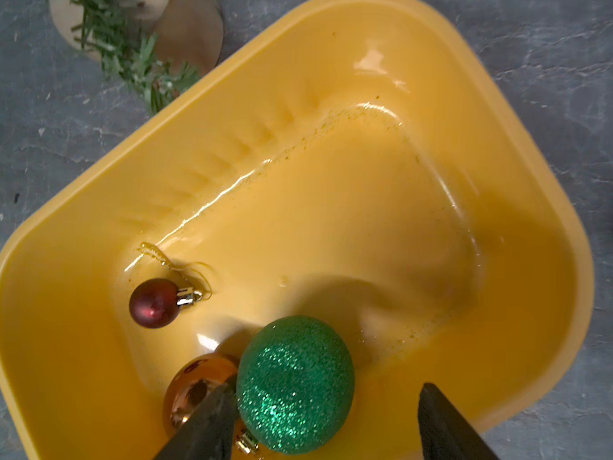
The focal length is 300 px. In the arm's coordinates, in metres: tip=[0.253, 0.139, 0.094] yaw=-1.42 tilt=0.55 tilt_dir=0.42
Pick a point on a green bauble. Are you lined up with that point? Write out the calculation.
Green bauble: at (297, 373)
Where the gripper would land: (345, 361)
Offset right in the picture ≈ -0.020 m
Offset up in the picture ≈ -0.002 m
Picture right, in the arm's axes = (cos(yaw), sin(yaw)) = (cos(-1.42), sin(-1.42)) = (0.150, -0.989)
Picture up, in the arm's axes = (-sin(yaw), cos(yaw)) = (0.989, 0.150)
Move = offset right · picture right + offset up · picture up = -0.020 · (0.150, -0.989) + (-0.002) · (0.989, 0.150) = (-0.005, 0.019) m
New position = tip + move = (0.253, 0.139) + (-0.005, 0.019) = (0.248, 0.158) m
Length of the move = √((-0.005)² + 0.019²) = 0.01965 m
Lined up (within 0.02 m)? 0.01965 < 0.02, so yes
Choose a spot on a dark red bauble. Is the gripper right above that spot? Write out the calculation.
Dark red bauble: at (154, 308)
Where the gripper would land: (345, 361)
Offset right in the picture ≈ -0.114 m
Offset up in the picture ≈ 0.017 m
Picture right, in the arm's axes = (cos(yaw), sin(yaw)) = (cos(-1.42), sin(-1.42)) = (0.150, -0.989)
Picture up, in the arm's axes = (-sin(yaw), cos(yaw)) = (0.989, 0.150)
Move = offset right · picture right + offset up · picture up = -0.114 · (0.150, -0.989) + 0.017 · (0.989, 0.150) = (0.000, 0.115) m
New position = tip + move = (0.253, 0.139) + (0.000, 0.115) = (0.253, 0.254) m
Length of the move = √(0.000² + 0.115²) = 0.115 m
Lined up (within 0.02 m)? 0.115 ≥ 0.02, so no
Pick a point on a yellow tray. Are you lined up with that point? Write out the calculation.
Yellow tray: at (344, 172)
Where the gripper would land: (345, 361)
Offset right in the picture ≈ -0.004 m
Offset up in the picture ≈ 0.093 m
Picture right, in the arm's axes = (cos(yaw), sin(yaw)) = (cos(-1.42), sin(-1.42)) = (0.150, -0.989)
Picture up, in the arm's axes = (-sin(yaw), cos(yaw)) = (0.989, 0.150)
Move = offset right · picture right + offset up · picture up = -0.004 · (0.150, -0.989) + 0.093 · (0.989, 0.150) = (0.091, 0.018) m
New position = tip + move = (0.253, 0.139) + (0.091, 0.018) = (0.344, 0.157) m
Length of the move = √(0.091² + 0.018²) = 0.093 m
Lined up (within 0.02 m)? 0.093 ≥ 0.02, so no
